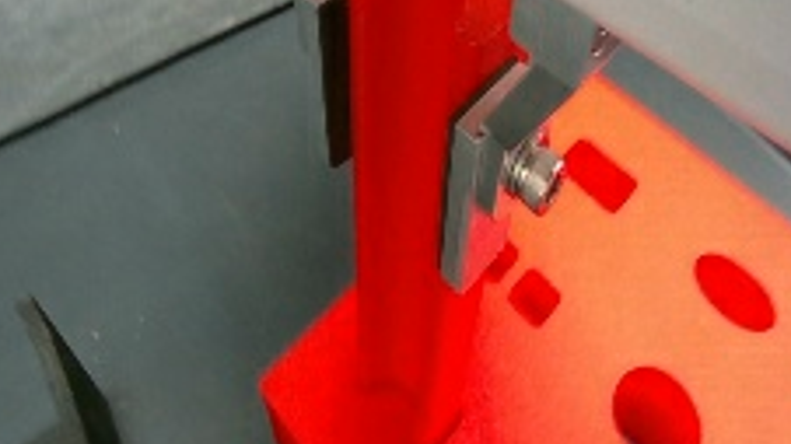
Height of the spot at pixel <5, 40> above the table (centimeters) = 3.5
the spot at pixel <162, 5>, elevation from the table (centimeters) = 2.4
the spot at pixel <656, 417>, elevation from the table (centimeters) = 2.7
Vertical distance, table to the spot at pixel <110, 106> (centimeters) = 0.0
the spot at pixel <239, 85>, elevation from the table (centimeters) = 0.0
